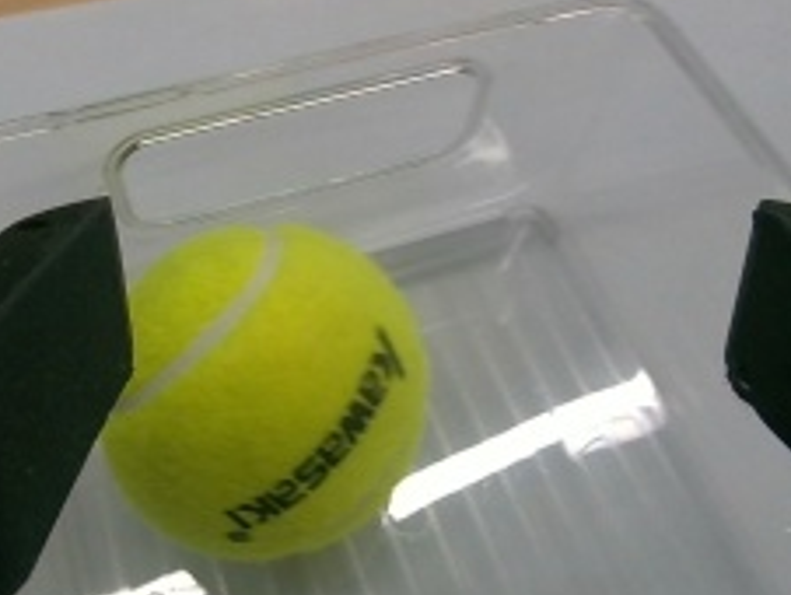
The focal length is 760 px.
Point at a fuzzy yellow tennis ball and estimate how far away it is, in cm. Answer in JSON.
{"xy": [264, 397], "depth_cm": 12.6}
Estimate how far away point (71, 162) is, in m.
0.149
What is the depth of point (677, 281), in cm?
21.4
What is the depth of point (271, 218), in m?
0.208
